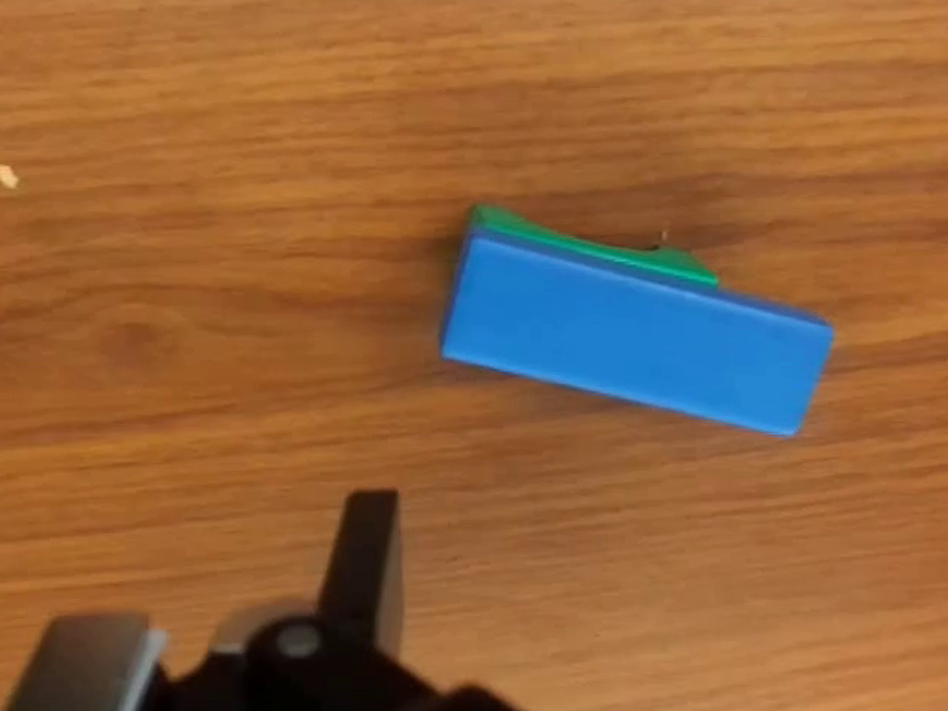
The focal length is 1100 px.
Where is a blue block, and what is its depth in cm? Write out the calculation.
Pixel: (638, 336)
Opposite edges: (453, 289), (816, 384)
Span in pixels = sqrt((816 - 453)**2 + (384 - 289)**2) = 375 px
Physical span ~ 8.7 cm
Distance = focal length * physical span / span in pixels = 1100 * 8.7 / 375 = 25.5 cm
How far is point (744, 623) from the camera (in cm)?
32.8
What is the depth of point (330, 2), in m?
0.256
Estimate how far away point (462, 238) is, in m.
0.278
